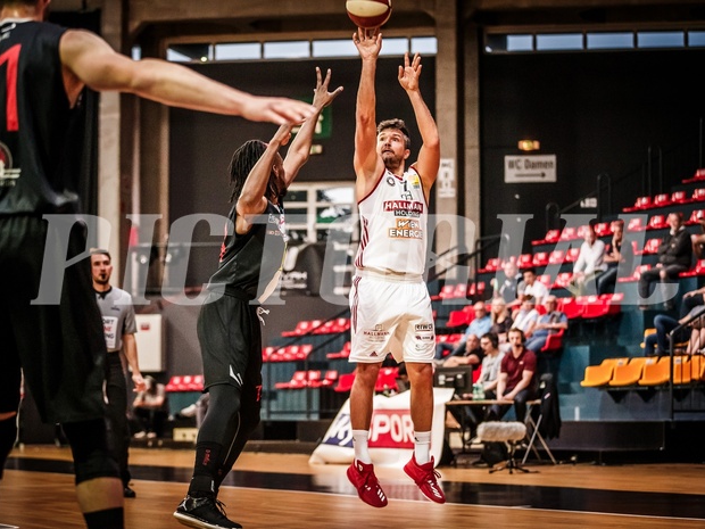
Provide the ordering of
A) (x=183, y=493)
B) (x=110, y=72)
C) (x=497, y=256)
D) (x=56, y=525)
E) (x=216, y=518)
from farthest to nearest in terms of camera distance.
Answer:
(x=497, y=256)
(x=183, y=493)
(x=56, y=525)
(x=216, y=518)
(x=110, y=72)

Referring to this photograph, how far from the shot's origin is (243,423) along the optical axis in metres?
5.48

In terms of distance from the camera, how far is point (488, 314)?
1636 cm

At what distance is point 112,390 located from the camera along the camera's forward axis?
7532 millimetres

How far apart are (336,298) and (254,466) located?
8478 millimetres

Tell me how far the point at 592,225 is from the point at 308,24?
852 centimetres

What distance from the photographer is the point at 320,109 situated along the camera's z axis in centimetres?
436

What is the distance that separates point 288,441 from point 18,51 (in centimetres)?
1332

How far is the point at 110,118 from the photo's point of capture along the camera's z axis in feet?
71.4

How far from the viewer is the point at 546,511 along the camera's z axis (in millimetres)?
6572

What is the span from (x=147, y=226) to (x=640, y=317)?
1136 cm

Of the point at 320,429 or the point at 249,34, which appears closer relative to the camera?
the point at 320,429

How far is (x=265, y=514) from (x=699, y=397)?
750cm

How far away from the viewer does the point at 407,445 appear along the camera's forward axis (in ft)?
38.8

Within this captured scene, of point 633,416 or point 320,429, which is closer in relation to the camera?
point 633,416

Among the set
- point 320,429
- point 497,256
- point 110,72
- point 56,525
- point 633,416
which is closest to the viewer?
point 110,72

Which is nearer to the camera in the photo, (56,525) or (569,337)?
(56,525)

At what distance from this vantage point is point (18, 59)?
306 cm

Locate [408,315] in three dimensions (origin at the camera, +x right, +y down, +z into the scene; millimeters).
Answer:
(328, 298, 6295)

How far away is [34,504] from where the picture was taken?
7.25 metres

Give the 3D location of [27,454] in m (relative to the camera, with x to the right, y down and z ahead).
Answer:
(-4.78, 2.80, 15.95)

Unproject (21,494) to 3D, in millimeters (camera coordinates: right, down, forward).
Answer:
(-2504, 1735, 8177)

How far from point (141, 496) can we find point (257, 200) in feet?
11.6
